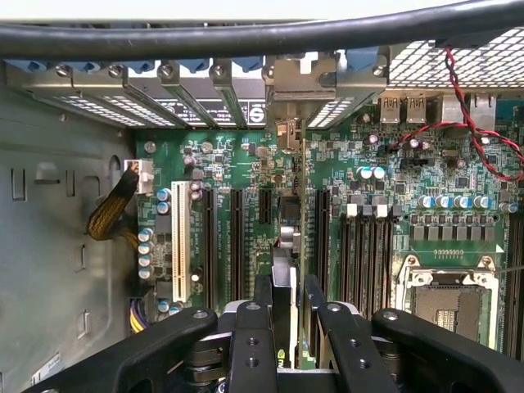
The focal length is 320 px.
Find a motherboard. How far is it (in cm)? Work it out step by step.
Location: (406, 225)
Edge pixels: (138, 202), (509, 232)
Size in the image = √((509 − 138)² + (232 − 202)²) = 372 px
Real size ≈ 27.6 cm
Depth = focal length × real size / size in the image = 320 × 27.6 / 372 = 23.7 cm
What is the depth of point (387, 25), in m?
0.078
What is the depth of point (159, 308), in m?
0.236
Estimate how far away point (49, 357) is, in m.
0.156
